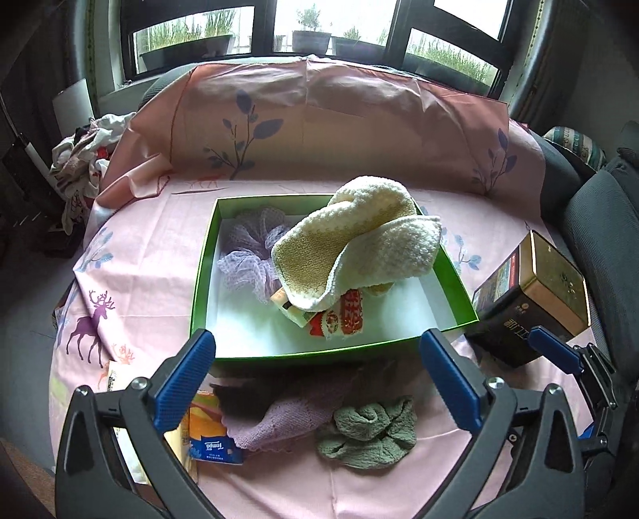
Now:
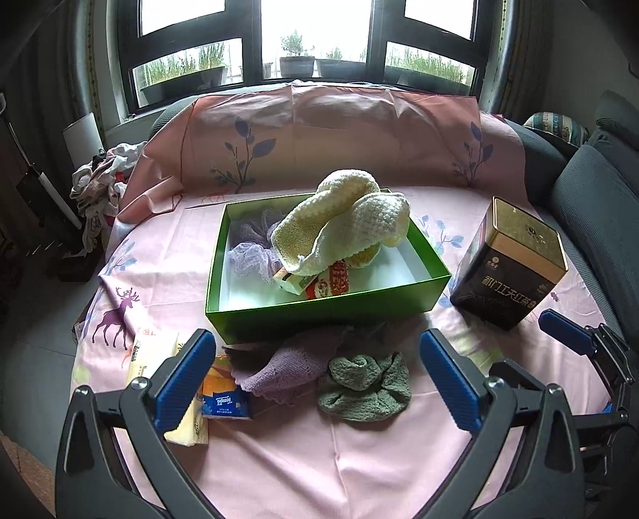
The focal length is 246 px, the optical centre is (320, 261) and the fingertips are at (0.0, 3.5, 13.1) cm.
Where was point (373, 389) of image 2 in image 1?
[378, 437]
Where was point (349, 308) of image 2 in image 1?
[364, 355]
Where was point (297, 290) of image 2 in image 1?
[300, 322]
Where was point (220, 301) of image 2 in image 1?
[207, 320]
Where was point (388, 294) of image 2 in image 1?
[411, 343]
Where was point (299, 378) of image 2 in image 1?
[299, 430]
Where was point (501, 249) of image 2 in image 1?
[533, 296]
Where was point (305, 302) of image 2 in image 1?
[314, 354]
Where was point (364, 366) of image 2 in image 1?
[374, 421]
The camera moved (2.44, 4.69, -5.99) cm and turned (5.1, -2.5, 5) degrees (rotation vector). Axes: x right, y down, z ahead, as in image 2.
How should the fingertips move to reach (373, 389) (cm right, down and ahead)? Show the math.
Match in image 1: (378, 437)
Lens distortion: too large to triangulate
Depth by eye ≈ 23.3 cm
Right of the camera ≈ 5.7 cm
Down from the camera ≈ 13.7 cm
From the fingertips = (right, down, depth) - fingertips = (5.7, 13.7, 23.3) - (0.0, 3.5, 13.1) = (5.7, 10.2, 10.2) cm
Between the fingers? no
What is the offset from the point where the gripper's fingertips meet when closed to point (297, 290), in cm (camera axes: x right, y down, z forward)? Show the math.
Match in image 1: (300, 322)
Lens distortion: small
Without the rotation = (300, 322) rotated by (-5.1, 2.5, -5) degrees = (317, 347)
Disparity in y = 347 - 290 = 57 px
Pixels from centre = 347 - 261 = 86 px
Depth = (focal length × move down - pixels from centre × move ahead) / disparity = (246 × 4.69 - 86 × (-5.99)) / 57 = (1153.74 - (-515.14)) / 57 = 1668.88 / 57 = 29.3 cm
Right of the camera = (x - centre x) × depth / focal length = (297 - 320) × 29.3 / 246 = -2.7 cm
Down from the camera = (y - centre y) × depth / focal length = (290 - 261) × 29.3 / 246 = 3.5 cm
From the fingertips = (right, down, depth) - fingertips = (-2.7, 3.5, 29.3) - (0.0, 3.5, 13.1) = (-2.7, 0.0, 16.2) cm
Between the fingers? no
